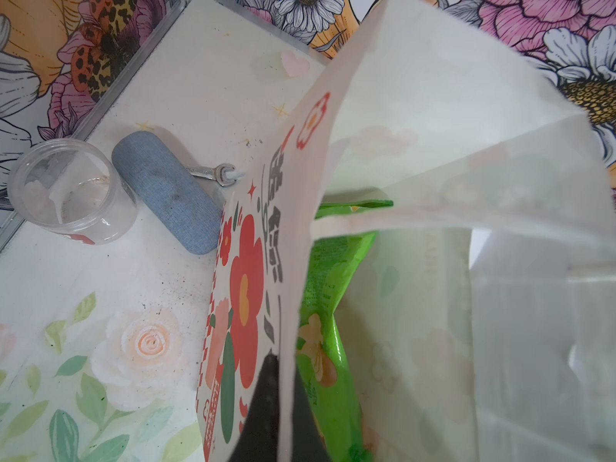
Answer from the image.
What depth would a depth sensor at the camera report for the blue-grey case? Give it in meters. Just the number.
0.281

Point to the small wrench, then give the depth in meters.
(217, 173), 0.339 m

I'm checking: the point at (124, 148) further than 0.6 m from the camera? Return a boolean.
false

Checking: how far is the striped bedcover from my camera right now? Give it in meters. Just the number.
not found

